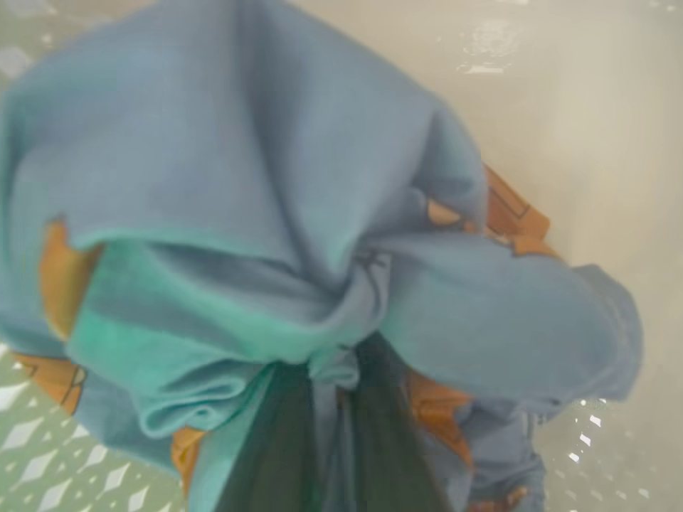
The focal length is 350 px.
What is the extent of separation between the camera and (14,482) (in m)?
0.091

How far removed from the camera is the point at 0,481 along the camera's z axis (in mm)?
88

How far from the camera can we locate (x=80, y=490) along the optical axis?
0.353ft

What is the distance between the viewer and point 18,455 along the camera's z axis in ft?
0.303

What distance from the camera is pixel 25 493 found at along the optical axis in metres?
0.094

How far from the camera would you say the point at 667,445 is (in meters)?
0.108

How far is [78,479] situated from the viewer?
0.107 metres
